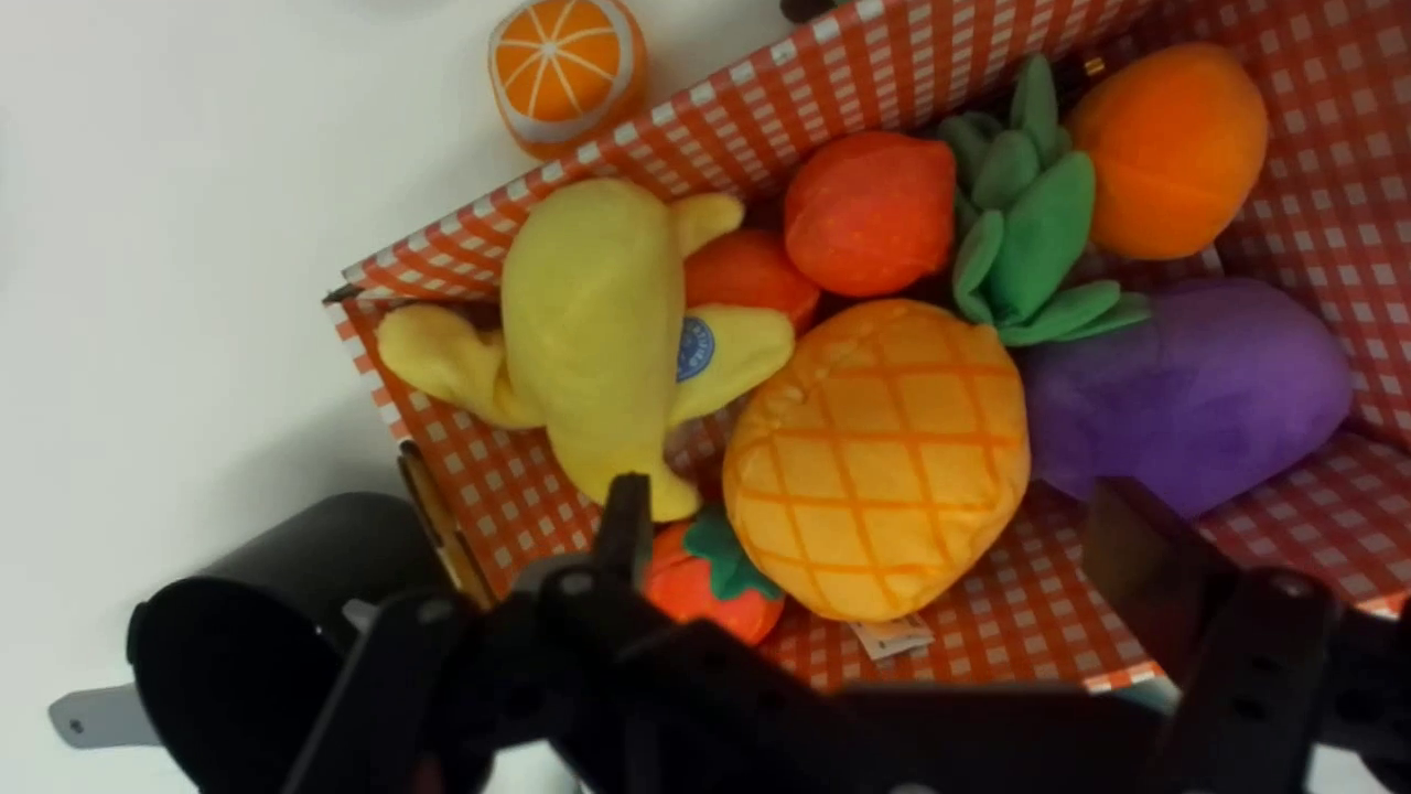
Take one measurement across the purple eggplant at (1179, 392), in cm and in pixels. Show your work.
Actual size ≈ 5.3 cm
Edges: (1147, 320), (1227, 500)
Size in pixels = sqrt((1227 - 1147)^2 + (500 - 320)^2) = 197 px
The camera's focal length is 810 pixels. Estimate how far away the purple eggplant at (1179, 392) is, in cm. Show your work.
Depth = focal length * actual size / size in pixels = 810 * 5.3 / 197 = 21.8 cm
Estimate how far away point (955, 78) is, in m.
0.23
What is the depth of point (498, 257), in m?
0.23
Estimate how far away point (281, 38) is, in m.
0.31
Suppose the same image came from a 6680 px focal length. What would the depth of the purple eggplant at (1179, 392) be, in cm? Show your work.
Depth = focal length * actual size / size in pixels = 6680 * 5.3 / 197 = 179.7 cm
